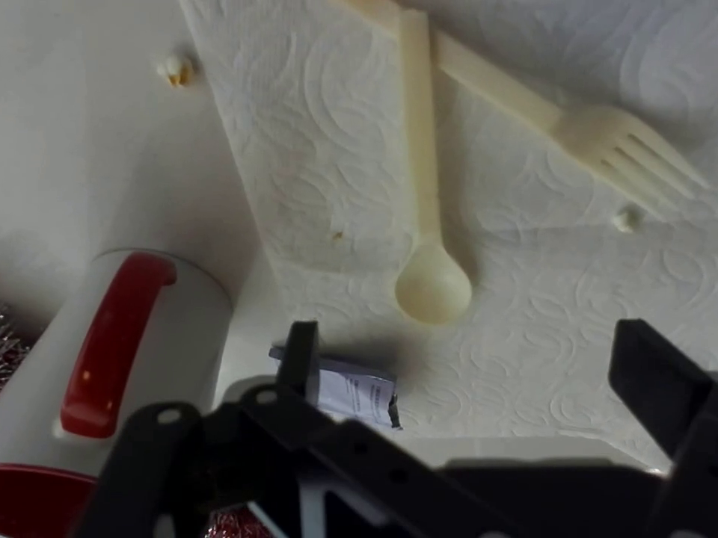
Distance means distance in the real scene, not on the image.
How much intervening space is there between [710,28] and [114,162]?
0.714ft

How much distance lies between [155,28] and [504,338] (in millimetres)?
208

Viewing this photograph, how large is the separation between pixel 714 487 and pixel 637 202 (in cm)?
15.5

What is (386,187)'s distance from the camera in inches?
8.65

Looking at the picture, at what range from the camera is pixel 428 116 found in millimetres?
190

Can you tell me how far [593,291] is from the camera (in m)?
0.250

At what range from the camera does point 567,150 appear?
19.9 centimetres

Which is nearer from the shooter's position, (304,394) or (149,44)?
(304,394)

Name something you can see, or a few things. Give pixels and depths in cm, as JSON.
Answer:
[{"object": "fork", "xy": [526, 101], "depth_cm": 18.5}, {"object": "spoon", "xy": [426, 194], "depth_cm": 21.4}]

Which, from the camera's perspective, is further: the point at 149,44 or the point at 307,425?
the point at 149,44

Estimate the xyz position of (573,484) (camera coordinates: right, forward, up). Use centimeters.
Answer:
(3.6, 9.0, -3.6)

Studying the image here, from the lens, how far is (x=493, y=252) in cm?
23.9

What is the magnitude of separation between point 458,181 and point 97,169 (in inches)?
5.76

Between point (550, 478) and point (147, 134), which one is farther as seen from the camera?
point (147, 134)

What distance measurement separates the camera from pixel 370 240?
24.0cm

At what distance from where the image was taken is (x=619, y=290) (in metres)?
0.249

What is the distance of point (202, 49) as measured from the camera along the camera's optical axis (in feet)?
0.614

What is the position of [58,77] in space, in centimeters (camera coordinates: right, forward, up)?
(-10.7, 19.9, 6.9)
